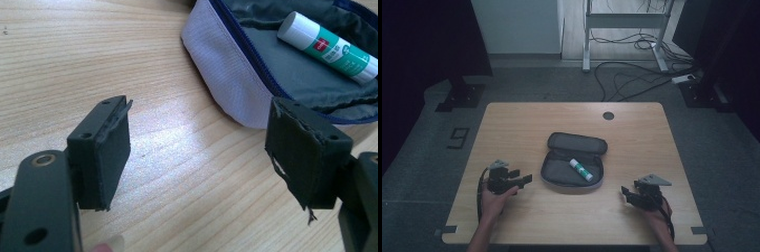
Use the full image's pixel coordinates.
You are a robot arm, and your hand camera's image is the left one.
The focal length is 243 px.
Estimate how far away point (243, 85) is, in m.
0.14
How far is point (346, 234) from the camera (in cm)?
6.7
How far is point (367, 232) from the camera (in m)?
0.06
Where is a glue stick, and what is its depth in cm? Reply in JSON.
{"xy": [331, 46], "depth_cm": 21.5}
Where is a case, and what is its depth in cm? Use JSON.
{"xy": [226, 78], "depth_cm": 14.7}
